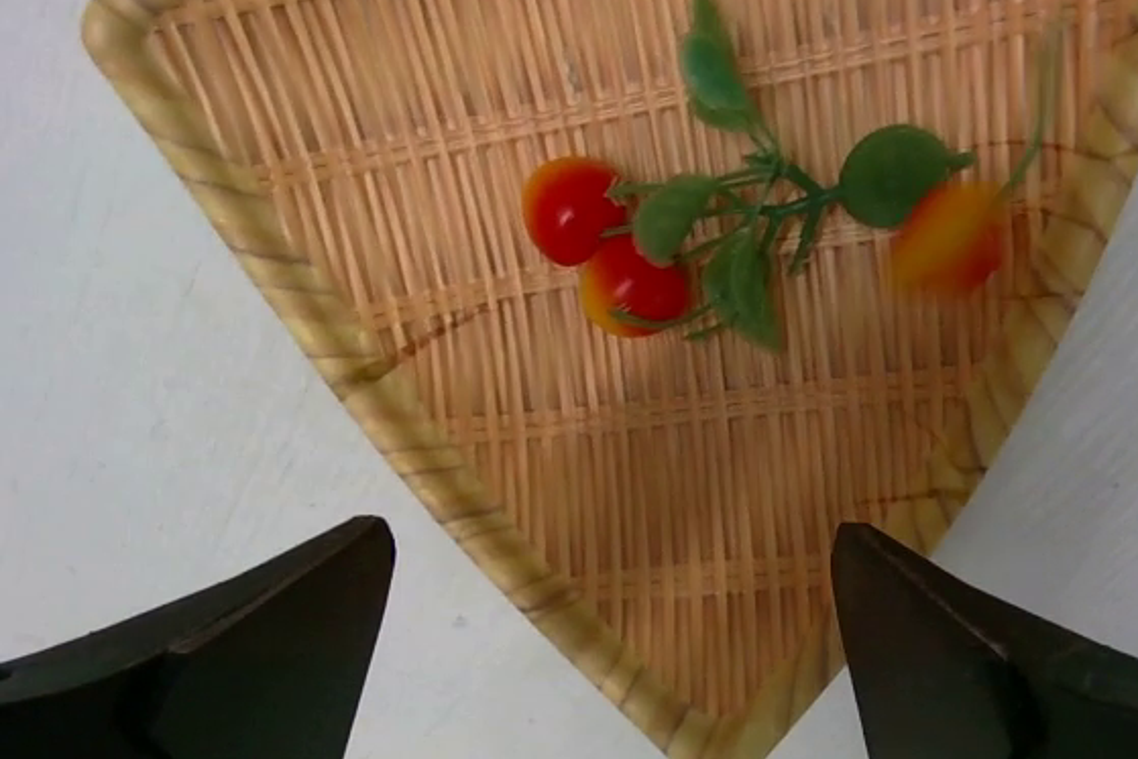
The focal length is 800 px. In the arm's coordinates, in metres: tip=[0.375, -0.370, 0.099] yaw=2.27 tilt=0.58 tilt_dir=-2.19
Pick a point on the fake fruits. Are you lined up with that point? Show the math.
Fake fruits: pixel (672, 249)
Where the gripper would land: (657, 435)
Gap right in the image ≈ 0.007 m
Gap up in the image ≈ 0.050 m
Image right, in the arm's axes = (cos(yaw), sin(yaw)) = (cos(2.27), sin(2.27)) = (-0.644, 0.765)
Image up, in the arm's axes = (-sin(yaw), cos(yaw)) = (-0.765, -0.644)
Move = gap right * image right + gap up * image up = 0.007 * (-0.644, 0.765) + 0.050 * (-0.765, -0.644) = (-0.043, -0.027) m
Goal = tip + move = (0.375, -0.370) + (-0.043, -0.027) = (0.332, -0.397) m
Distance to move = sqrt((-0.043)^2 + (-0.027)^2) = 0.051 m
Lined up (within 0.02 m)? 0.051 >= 0.02, so no
